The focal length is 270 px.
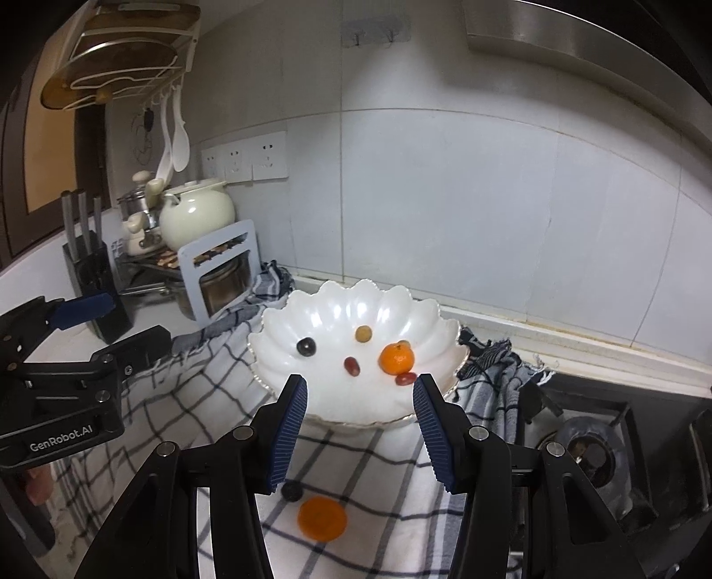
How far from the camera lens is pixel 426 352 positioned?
39.4 centimetres

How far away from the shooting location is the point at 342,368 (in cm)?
38.0

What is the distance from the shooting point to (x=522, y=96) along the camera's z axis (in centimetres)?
24.4

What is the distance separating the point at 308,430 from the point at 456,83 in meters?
0.50

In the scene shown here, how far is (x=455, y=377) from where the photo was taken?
0.959 ft

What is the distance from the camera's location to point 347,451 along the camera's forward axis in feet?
0.90

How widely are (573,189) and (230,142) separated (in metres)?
0.63

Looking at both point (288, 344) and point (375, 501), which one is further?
point (288, 344)

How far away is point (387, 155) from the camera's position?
37.1cm

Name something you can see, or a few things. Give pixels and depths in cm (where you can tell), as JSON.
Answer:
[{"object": "tan fruit", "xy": [363, 334], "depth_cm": 42.2}, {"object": "mandarin", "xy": [396, 359], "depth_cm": 35.6}, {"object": "dark grape", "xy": [306, 346], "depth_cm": 39.1}, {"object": "gas hob", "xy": [592, 450]}, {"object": "checked cloth", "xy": [378, 459], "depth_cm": 26.4}, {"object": "white scalloped bowl", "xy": [321, 312], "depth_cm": 44.6}]

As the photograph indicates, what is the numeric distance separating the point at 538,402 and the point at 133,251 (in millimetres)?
777

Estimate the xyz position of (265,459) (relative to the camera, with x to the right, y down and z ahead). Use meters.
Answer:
(-0.028, 0.045, 0.068)

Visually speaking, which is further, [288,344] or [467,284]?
[467,284]

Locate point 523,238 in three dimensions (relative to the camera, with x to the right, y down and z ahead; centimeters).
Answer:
(24.4, -10.2, 35.1)

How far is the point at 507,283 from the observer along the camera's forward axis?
0.40m

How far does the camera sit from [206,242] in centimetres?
39.7

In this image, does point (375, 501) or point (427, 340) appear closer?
point (375, 501)

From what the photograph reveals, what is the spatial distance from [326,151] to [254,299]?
0.997 ft
